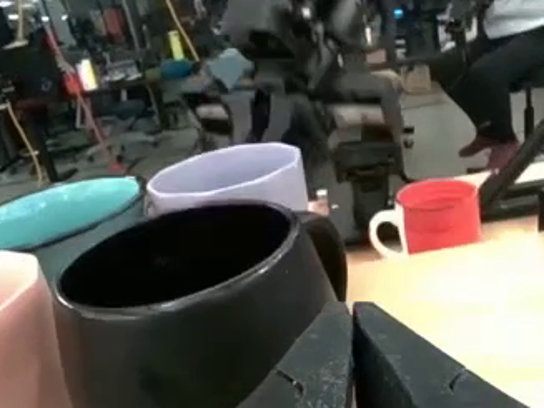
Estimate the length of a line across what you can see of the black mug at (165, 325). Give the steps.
Actual size ≈ 9.1 cm
Edges: (61, 346), (330, 292)
Size in pixels = √((330 − 61)² + (346 − 292)²) = 274 px
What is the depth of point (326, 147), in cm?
41.4
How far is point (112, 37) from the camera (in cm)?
441.4
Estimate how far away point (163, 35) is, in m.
4.51
